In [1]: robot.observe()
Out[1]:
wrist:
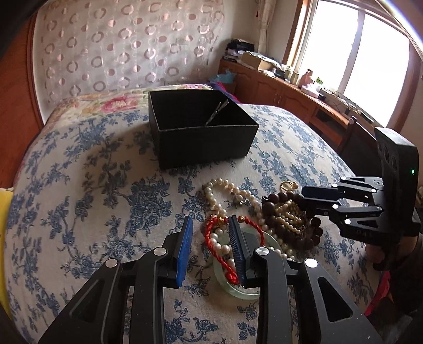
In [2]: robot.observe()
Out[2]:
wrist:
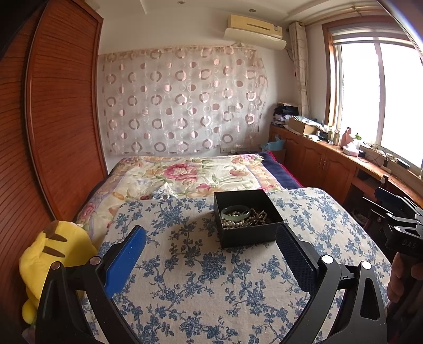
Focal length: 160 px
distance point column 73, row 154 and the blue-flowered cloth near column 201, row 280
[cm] 103.2 cm
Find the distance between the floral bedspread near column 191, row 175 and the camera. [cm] 122.9 cm
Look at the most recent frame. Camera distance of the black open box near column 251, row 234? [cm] 29.6 cm
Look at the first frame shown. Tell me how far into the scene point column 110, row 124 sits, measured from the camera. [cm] 24.0 cm
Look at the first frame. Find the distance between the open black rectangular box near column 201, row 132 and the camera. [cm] 17.1 cm
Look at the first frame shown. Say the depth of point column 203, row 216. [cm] 16.2 cm
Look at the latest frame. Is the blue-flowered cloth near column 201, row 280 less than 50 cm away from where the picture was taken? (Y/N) Y
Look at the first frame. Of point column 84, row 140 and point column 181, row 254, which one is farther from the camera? Point column 84, row 140
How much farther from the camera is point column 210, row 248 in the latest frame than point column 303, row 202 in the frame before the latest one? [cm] 13.7 cm
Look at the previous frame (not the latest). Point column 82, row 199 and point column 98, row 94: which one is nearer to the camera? Point column 82, row 199
